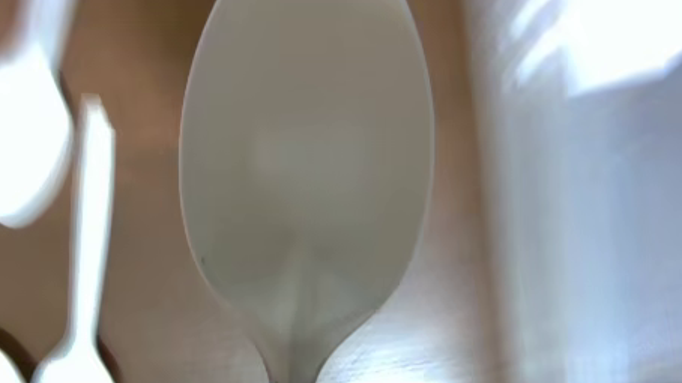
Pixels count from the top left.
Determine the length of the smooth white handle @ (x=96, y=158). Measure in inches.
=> The maximum extent of the smooth white handle @ (x=96, y=158) is roughly 4.4 inches.
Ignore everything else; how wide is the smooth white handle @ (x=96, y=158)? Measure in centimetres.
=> The width across the smooth white handle @ (x=96, y=158) works out to 1.7 centimetres.
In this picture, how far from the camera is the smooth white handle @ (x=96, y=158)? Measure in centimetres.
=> In camera coordinates, the smooth white handle @ (x=96, y=158) has a depth of 21.9 centimetres.
